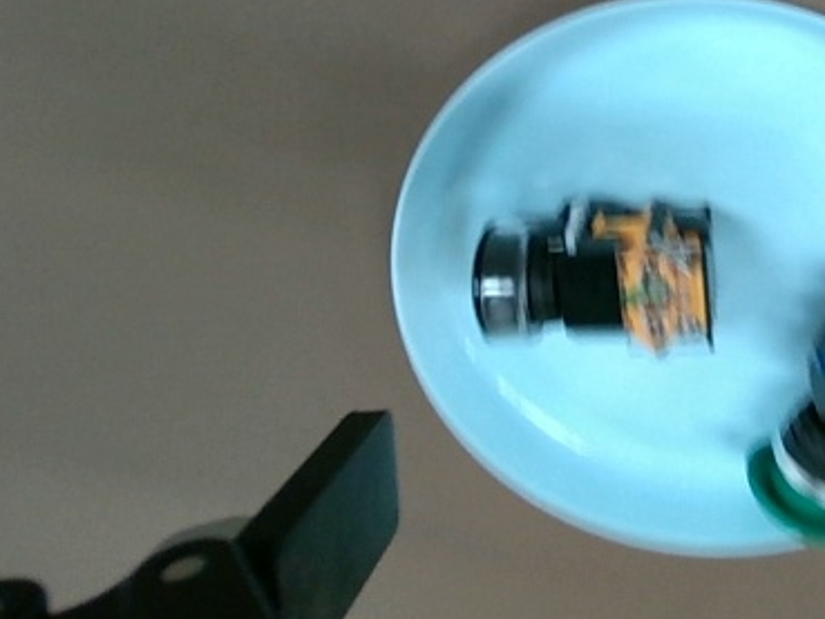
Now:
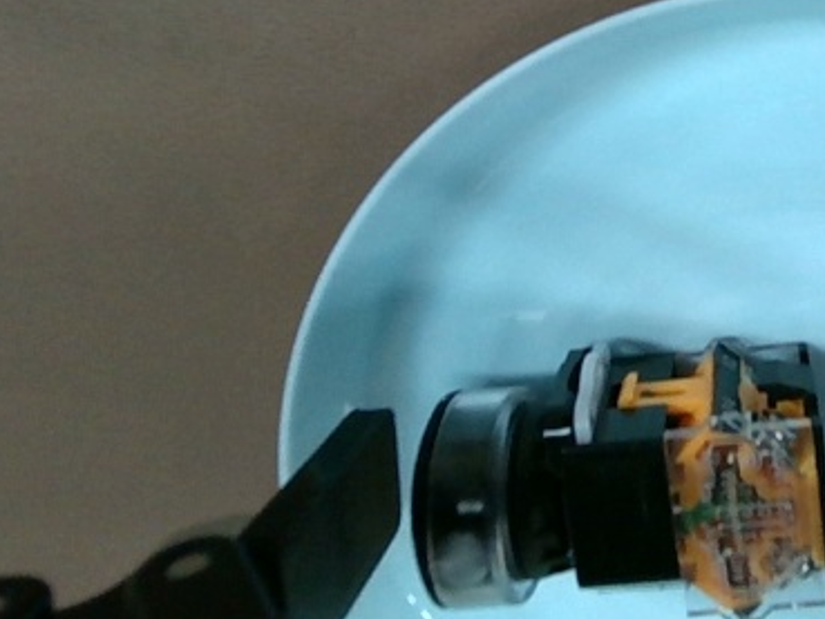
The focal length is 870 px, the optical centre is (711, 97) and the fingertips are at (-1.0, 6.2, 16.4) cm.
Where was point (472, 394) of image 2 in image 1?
[505, 222]
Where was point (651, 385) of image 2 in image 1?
[612, 222]
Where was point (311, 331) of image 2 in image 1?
[413, 178]
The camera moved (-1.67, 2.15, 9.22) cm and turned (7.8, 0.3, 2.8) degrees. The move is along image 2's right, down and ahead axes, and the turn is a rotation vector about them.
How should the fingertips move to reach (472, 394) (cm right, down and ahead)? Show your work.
Match in image 1: (505, 222)
Lens distortion: small
Without the rotation = (505, 222) rotated by (-7.8, -0.3, -2.8) degrees = (503, 357)
Disparity in y = 357 - 394 = -37 px
Pixels from centre = 357 - 97 = 260 px
Depth = (focal length * move down - pixels from centre * move ahead) / disparity = (870 * 2.15 - 260 * 9.22) / (-37) = (1870.5 - 2397.2) / (-37) = -526.7 / (-37) = 14.2 cm
Right of the camera = (x - centre x) * depth / focal length = (472 - 711) * 14.2 / 870 = -3.9 cm
Down from the camera = (y - centre y) * depth / focal length = (394 - 97) * 14.2 / 870 = 4.8 cm
Offset = (right, down, depth) - fingertips = (-3.9, 4.8, 14.2) - (-1.0, 6.2, 16.4) = (-2.9, -1.4, -2.2) cm
Between the fingers? maybe
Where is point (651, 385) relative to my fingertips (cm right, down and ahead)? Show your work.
Match in image 1: (612, 222)
Lens distortion: small
Without the rotation = (612, 222) rotated by (-7.8, -0.3, -2.8) degrees = (614, 351)
Disparity in x = 614 - 651 = -37 px
Pixels from centre = 614 - 711 = -97 px
Depth = (focal length * move right - pixels from centre * move ahead) / disparity = (870 * (-1.67) - (-97) * 9.22) / (-37) = (-1452.9 - (-894.34)) / (-37) = -558.56 / (-37) = 15.1 cm
Right of the camera = (x - centre x) * depth / focal length = (651 - 711) * 15.1 / 870 = -1.0 cm
Down from the camera = (y - centre y) * depth / focal length = (385 - 97) * 15.1 / 870 = 5.0 cm
Offset = (right, down, depth) - fingertips = (-1.0, 5.0, 15.1) - (-1.0, 6.2, 16.4) = (0.0, -1.2, -1.3) cm
Between the fingers? maybe
